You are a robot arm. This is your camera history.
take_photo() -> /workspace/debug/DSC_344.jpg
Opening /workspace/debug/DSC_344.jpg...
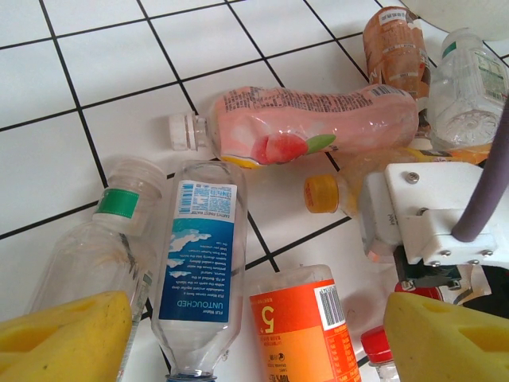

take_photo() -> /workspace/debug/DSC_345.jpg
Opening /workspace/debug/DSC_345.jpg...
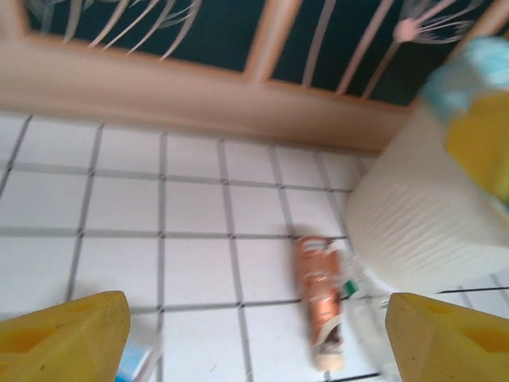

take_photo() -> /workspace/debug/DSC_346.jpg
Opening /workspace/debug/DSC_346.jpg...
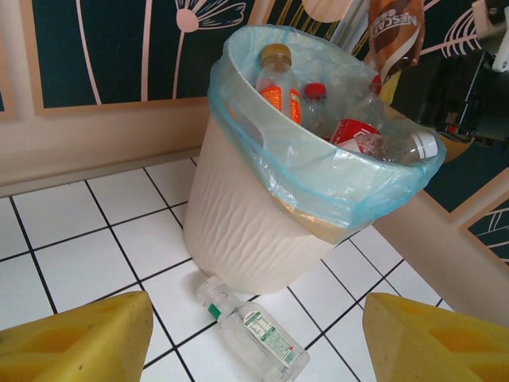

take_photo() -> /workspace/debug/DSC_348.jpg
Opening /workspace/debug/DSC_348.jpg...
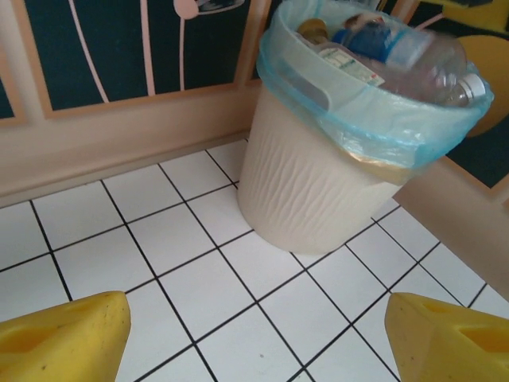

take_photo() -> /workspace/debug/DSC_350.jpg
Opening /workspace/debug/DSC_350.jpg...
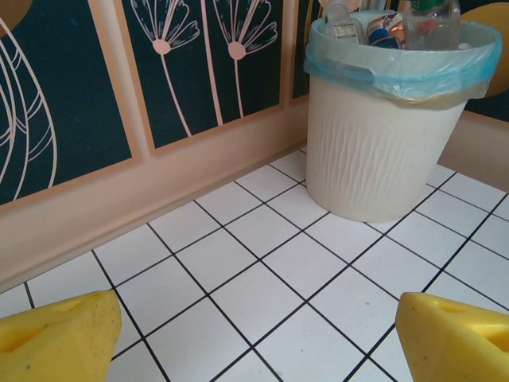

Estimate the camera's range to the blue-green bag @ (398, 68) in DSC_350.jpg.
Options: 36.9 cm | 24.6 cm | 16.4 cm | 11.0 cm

36.9 cm

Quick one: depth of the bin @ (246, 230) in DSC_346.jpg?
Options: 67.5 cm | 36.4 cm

36.4 cm

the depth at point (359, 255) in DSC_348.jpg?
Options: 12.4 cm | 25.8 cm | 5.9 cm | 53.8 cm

53.8 cm

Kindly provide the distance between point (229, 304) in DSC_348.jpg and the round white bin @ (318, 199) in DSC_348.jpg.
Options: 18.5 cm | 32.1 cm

18.5 cm

